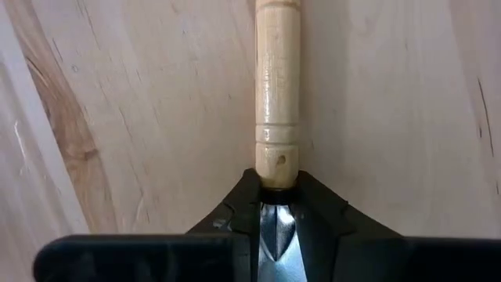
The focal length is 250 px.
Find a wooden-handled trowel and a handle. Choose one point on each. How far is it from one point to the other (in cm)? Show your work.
Wooden-handled trowel: at (275, 86), depth ≈ 8.9 cm
Handle: at (275, 117), depth ≈ 8.9 cm
Offset across the image ≈ 1.1 cm
Depth offset = 8.9 - 8.9 = 0.0 cm
Straight-line distance = √(offset across the image² + depth offset²) = √(1.1² + 0.0²) = 1.1 cm
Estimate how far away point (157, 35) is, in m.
0.10
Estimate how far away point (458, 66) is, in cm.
10.4
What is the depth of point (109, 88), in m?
0.10
